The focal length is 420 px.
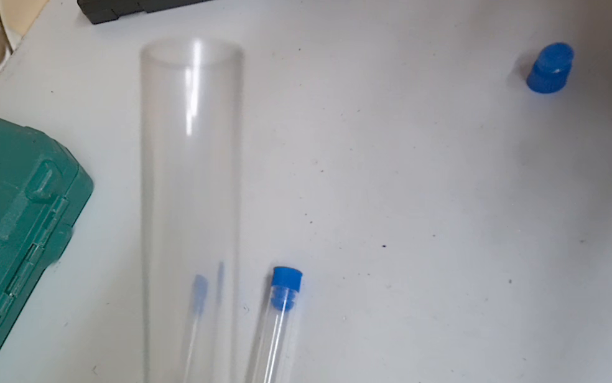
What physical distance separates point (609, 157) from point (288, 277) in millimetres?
153

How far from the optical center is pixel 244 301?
23.4 cm

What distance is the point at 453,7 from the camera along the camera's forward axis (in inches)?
11.77

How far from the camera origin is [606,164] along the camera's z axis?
9.39 inches

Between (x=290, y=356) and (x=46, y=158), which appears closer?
(x=290, y=356)

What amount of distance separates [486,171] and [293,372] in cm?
13.7

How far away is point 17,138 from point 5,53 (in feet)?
0.796

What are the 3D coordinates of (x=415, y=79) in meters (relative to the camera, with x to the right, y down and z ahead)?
(0.058, -0.059, 0.281)

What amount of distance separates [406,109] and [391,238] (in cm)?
7.6

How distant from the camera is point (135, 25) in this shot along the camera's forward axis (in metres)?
0.368

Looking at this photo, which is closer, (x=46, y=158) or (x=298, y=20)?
(x=46, y=158)

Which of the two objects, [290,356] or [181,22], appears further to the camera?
[181,22]

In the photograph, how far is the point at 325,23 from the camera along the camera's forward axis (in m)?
0.316

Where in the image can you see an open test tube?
[191,233]

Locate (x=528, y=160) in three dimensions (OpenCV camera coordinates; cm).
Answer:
(10.3, -1.2, 24.6)

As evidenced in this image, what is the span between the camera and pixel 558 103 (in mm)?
257

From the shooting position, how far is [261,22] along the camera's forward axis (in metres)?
0.332

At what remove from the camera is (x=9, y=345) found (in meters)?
0.246
